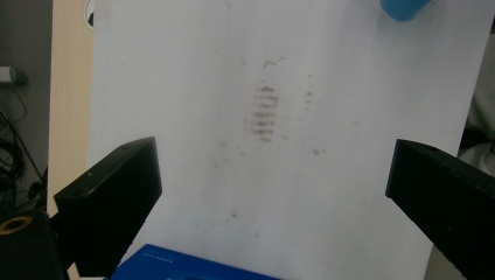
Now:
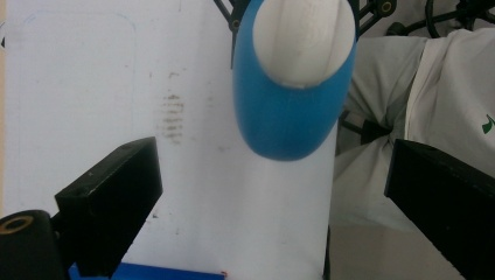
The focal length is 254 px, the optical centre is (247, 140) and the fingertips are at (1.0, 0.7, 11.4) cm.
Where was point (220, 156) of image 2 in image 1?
[313, 159]
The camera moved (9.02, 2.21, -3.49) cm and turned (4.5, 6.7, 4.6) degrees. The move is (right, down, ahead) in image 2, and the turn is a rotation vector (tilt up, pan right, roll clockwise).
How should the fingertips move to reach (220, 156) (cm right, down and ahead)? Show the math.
In image 1: (313, 159)
Lens distortion: small
Corrected for the turn = (313, 159) rotated by (-4.5, -6.7, -4.6) degrees = (285, 174)
Disparity in x = 285 − 220 = 65 px
Pixels from centre = 285 − 247 = 38 px
Depth = (focal length × move right − pixels from centre × move ahead) / disparity = (254 × 9.02 − 38 × (-3.49)) / 65 = (2291.08 − (-132.62)) / 65 = 2423.7 / 65 = 37.3 cm
Right of the camera ≈ -4.1 cm
Down from the camera ≈ 2.4 cm
From the fingertips = (right, down, depth) − fingertips = (-4.1, 2.4, 37.3) − (1.0, 0.7, 11.4) = (-5.1, 1.7, 25.9) cm
Between the fingers? no
